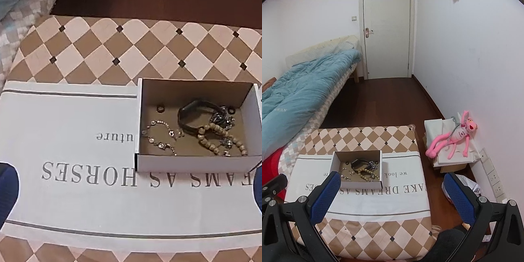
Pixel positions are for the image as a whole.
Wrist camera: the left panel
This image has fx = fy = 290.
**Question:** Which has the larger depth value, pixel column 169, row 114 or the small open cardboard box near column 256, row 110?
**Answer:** Pixel column 169, row 114

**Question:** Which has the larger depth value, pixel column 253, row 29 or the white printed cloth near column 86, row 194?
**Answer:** Pixel column 253, row 29

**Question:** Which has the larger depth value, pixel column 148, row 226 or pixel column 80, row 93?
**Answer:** Pixel column 80, row 93

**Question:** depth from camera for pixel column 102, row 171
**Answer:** About 42.2 centimetres

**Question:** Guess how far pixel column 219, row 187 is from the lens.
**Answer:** About 40.7 centimetres

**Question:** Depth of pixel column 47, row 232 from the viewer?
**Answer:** About 38.0 centimetres

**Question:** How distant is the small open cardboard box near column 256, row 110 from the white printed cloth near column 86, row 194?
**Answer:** About 27.4 centimetres

